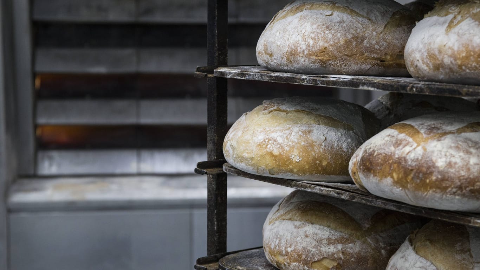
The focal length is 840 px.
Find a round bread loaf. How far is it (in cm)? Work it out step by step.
Position in the image: (299, 138)
Endpoints: (223, 147), (377, 129)
Span in pixels = √((377 - 223)² + (147 - 129)²) = 155 px
Physical span ≈ 27.0 cm
Distance from the camera = focal length × physical span / span in pixels = 840 × 27.0 / 155 = 146.3 cm
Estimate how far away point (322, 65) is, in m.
1.404
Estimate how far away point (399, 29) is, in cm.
142.1
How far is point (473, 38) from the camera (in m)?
1.239
